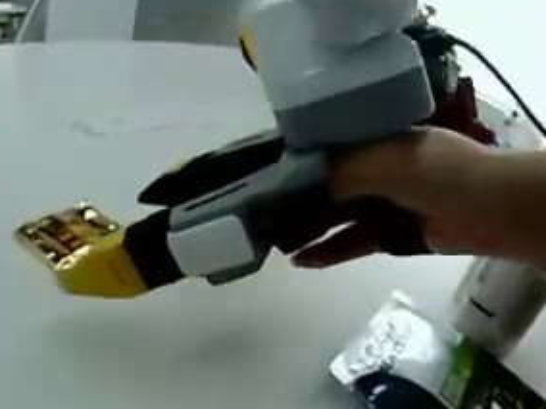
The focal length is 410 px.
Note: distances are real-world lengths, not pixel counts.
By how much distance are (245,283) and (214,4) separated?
316.7cm

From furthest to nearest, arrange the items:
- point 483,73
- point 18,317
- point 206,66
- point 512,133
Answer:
point 483,73 > point 512,133 > point 206,66 > point 18,317

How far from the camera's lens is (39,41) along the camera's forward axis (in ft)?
7.243

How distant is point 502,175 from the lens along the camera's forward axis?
15.0 cm

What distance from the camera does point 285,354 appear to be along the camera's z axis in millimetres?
213

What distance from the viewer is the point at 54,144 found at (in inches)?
13.67

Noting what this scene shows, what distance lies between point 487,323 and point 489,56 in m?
2.437

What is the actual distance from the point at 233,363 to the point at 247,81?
719mm

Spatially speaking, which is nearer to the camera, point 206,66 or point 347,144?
point 347,144

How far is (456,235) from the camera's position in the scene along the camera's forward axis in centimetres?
16.1

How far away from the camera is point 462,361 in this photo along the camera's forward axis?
0.248 metres

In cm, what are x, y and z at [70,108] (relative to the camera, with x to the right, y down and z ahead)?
(-23.8, -12.3, 44.0)

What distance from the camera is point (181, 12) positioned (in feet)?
10.144

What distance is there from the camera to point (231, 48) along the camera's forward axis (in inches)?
49.67

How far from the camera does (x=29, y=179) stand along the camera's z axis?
0.931 ft

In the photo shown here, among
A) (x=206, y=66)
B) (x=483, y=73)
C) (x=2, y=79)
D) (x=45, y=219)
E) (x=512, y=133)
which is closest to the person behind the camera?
(x=45, y=219)

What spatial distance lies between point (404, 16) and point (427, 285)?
9.77 inches

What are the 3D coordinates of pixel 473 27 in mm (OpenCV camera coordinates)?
(1291, -1093, 2129)

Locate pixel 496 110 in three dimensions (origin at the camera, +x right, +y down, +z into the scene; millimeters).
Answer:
(1366, -584, 2134)

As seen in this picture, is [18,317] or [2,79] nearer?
[18,317]

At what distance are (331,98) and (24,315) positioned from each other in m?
0.178

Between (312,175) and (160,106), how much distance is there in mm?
415

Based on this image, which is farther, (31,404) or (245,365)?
(245,365)
